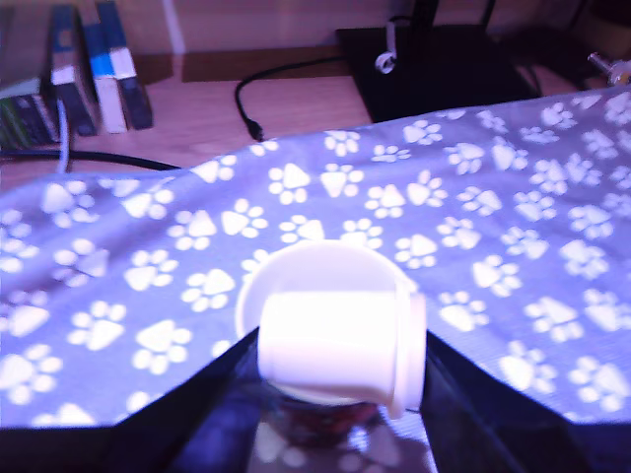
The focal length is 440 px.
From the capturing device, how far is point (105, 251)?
28.3 centimetres

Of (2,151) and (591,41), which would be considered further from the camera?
(591,41)

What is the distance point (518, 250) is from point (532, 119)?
0.530ft

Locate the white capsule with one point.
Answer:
[341,347]

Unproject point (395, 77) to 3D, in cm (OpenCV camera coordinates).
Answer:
(8.0, -16.9, 46.0)

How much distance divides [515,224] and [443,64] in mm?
225

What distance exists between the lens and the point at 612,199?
1.208 feet

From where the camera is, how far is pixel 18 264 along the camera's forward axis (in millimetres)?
254

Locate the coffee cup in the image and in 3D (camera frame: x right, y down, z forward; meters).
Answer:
[295, 266], at (-0.012, 0.013, 0.222)

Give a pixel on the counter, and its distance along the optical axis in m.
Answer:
(513, 196), 0.364 m

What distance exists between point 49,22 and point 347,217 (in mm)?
331

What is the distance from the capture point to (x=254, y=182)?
338mm

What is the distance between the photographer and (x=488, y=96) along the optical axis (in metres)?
0.449

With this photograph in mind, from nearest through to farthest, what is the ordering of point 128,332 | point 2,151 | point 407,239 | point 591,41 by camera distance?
point 128,332 < point 407,239 < point 2,151 < point 591,41

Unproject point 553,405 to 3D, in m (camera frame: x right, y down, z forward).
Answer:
(0.133, 0.093, 0.253)

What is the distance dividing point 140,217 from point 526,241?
275 mm

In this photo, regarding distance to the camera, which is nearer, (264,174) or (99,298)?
(99,298)

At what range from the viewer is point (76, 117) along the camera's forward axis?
1.212 ft

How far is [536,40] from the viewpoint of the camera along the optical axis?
532mm

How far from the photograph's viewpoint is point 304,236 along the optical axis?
0.323m
